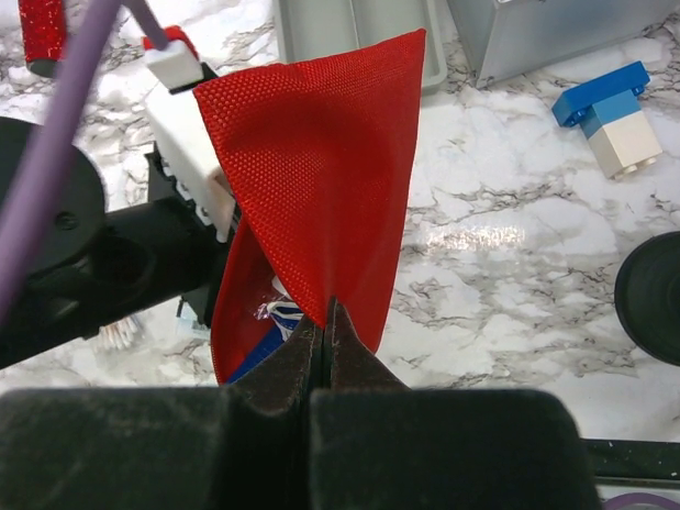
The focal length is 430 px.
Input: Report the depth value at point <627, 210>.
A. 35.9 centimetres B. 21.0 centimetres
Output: A
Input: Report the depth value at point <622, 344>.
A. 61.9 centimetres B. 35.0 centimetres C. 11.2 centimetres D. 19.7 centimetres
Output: B
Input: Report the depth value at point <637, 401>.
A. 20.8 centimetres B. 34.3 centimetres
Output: B
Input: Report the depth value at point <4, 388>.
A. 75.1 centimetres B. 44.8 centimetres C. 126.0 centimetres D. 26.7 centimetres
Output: B
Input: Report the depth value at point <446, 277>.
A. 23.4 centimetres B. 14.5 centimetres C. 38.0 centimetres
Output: C
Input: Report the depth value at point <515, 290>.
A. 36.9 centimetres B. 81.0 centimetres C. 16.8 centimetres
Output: A
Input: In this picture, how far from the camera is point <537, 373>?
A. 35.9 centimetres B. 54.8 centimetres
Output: A
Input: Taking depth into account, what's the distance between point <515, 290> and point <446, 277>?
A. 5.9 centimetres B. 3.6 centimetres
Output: A
